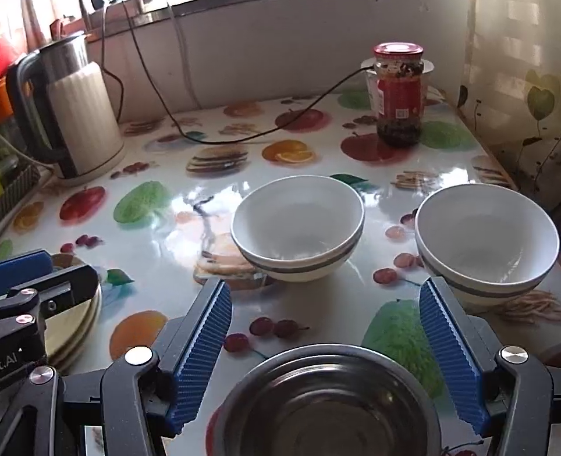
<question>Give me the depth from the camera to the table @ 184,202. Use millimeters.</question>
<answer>around 446mm</answer>
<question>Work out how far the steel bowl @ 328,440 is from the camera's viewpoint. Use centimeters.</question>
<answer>around 20.6cm</answer>
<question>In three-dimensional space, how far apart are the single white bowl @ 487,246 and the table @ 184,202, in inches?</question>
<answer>around 13.8in</answer>
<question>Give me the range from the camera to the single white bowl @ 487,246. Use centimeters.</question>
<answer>around 25.8cm</answer>
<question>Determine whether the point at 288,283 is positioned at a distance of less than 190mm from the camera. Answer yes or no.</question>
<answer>no</answer>
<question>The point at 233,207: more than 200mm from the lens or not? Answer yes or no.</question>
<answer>yes</answer>
